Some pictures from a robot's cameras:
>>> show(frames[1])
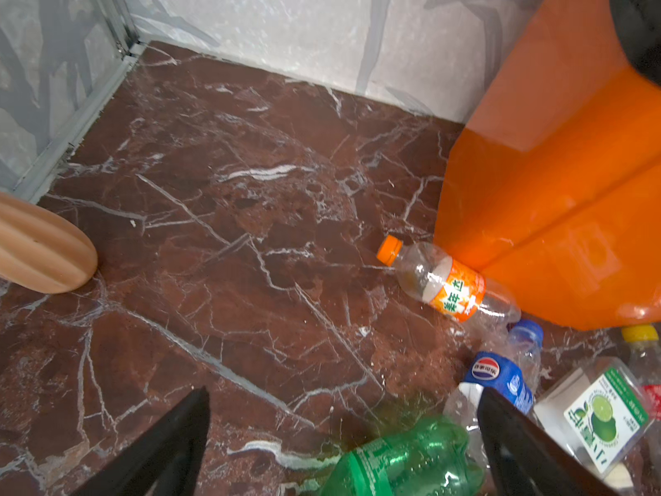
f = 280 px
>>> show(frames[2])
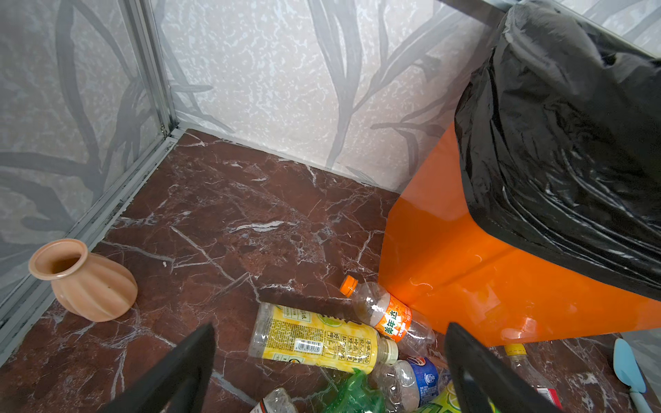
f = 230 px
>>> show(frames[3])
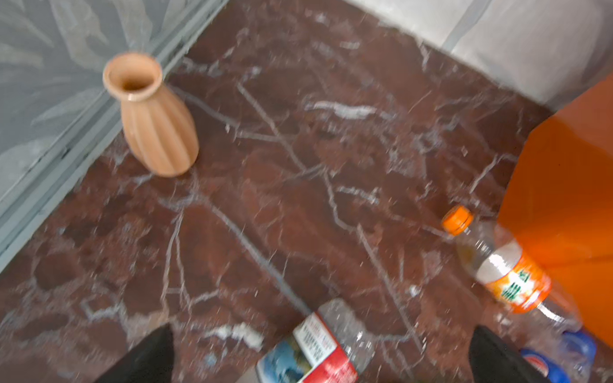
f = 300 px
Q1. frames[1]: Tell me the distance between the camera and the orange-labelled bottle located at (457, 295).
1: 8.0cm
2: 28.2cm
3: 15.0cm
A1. 2

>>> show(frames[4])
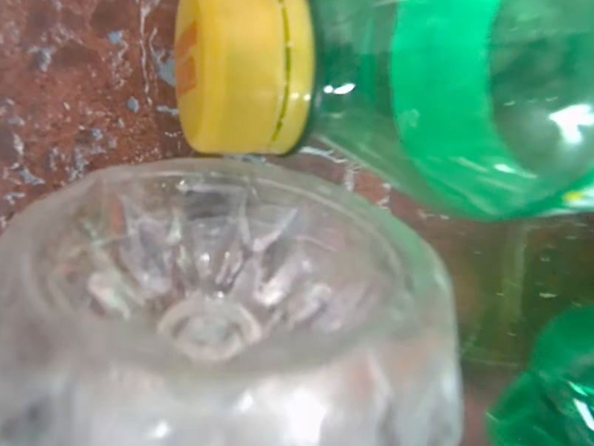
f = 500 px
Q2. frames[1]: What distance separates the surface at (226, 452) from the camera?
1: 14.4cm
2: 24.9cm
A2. 2

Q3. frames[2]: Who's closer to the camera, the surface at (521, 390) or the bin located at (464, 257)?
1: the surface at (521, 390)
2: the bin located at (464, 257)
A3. 1

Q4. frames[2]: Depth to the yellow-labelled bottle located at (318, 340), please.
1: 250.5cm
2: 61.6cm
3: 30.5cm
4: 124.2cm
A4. 3

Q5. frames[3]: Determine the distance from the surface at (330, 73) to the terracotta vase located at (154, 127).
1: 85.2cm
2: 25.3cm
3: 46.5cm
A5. 2

